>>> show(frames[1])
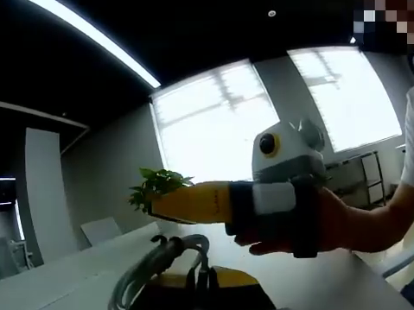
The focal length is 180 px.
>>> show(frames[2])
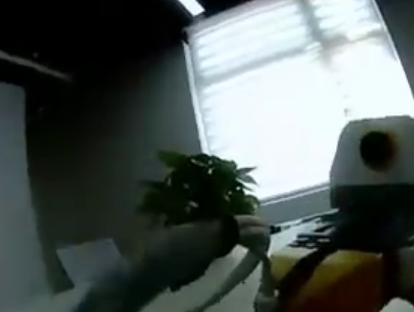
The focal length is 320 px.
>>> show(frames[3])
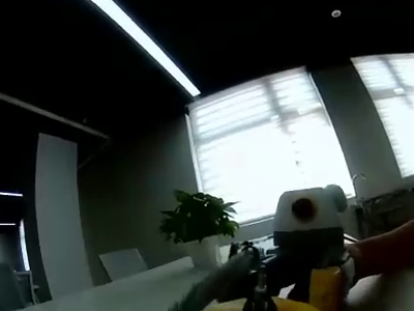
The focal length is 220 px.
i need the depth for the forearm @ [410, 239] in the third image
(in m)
0.21 m.
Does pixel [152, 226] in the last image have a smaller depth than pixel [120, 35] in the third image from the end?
No.
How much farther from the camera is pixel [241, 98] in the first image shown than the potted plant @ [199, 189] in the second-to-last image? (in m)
1.65 m.
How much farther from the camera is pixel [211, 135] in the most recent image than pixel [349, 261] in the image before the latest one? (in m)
2.87 m.
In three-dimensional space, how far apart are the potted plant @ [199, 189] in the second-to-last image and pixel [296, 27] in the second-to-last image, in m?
2.18 m.
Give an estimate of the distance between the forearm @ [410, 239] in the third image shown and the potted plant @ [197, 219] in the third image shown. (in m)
0.86 m.
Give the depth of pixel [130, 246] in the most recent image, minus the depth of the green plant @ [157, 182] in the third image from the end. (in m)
2.11 m.
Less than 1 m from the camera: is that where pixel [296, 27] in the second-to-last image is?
No.
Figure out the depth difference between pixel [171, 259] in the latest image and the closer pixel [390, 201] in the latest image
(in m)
1.04 m.
